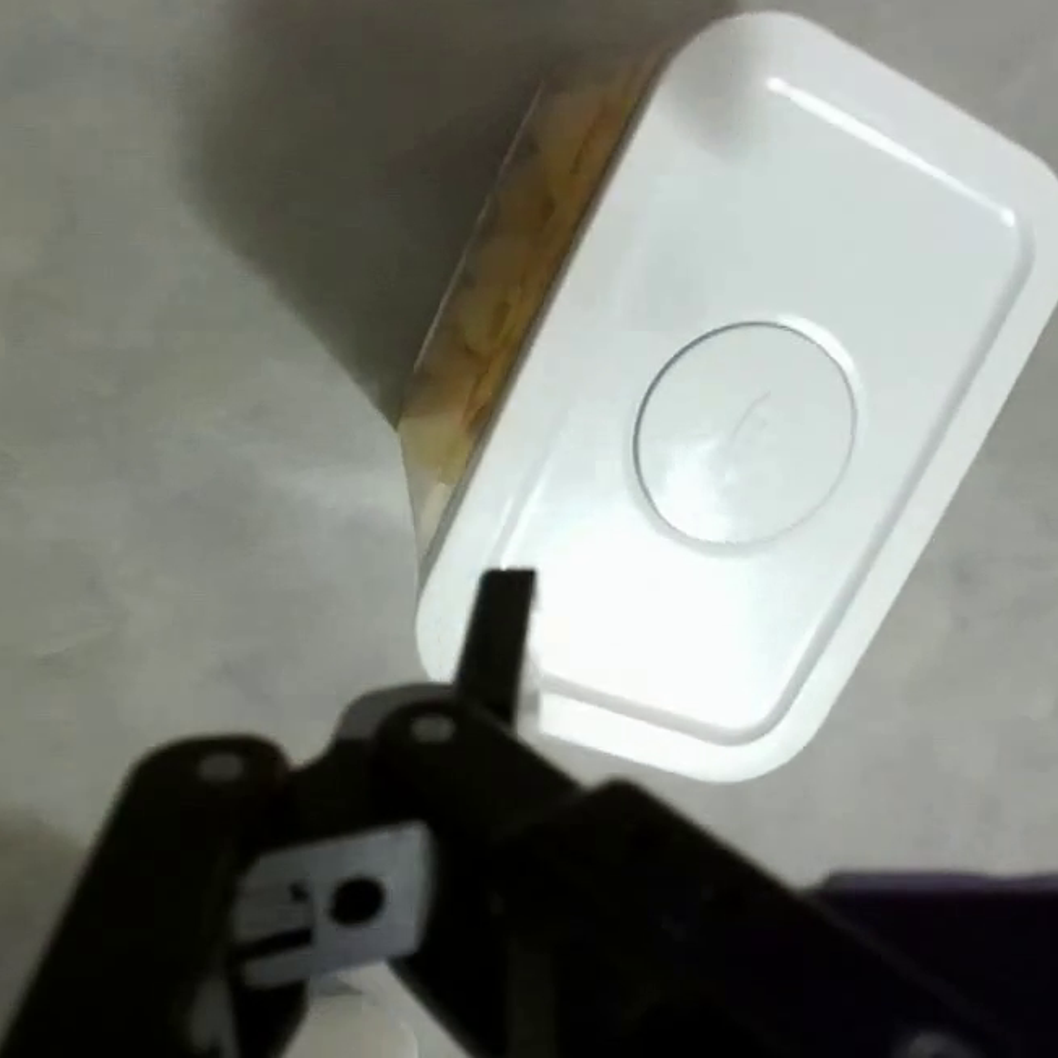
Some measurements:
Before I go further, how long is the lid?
It's 16.2 cm long.
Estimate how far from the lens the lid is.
Roughly 25.1 cm.
